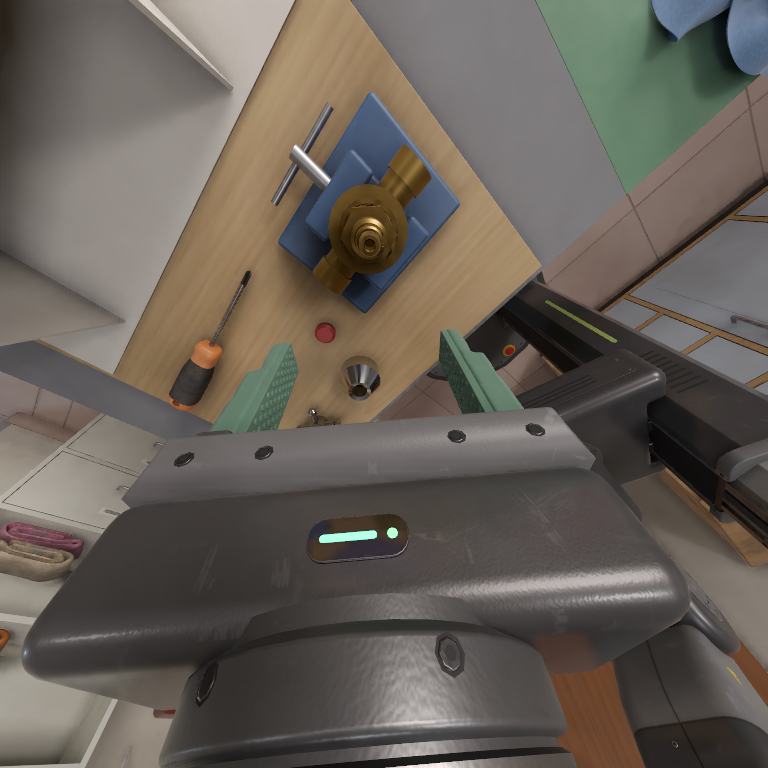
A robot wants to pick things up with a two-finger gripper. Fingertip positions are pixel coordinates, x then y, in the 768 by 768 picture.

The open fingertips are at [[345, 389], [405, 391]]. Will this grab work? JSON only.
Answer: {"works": false, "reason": "slips"}

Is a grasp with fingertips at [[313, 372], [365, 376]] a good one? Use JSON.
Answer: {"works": false, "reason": "finger_hits_object"}

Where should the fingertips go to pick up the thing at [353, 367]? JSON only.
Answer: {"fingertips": [[334, 371], [386, 376]]}

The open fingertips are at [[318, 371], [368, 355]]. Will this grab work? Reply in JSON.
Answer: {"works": false, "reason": "misses"}

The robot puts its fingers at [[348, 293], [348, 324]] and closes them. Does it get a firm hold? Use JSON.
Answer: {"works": false, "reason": "misses"}

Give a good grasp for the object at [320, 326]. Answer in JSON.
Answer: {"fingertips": [[307, 325], [344, 336]]}

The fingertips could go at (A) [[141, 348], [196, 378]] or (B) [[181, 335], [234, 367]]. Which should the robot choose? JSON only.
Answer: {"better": "B", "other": "finger_hits_object"}

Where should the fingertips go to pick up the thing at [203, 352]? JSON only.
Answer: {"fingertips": [[192, 331], [234, 352]]}

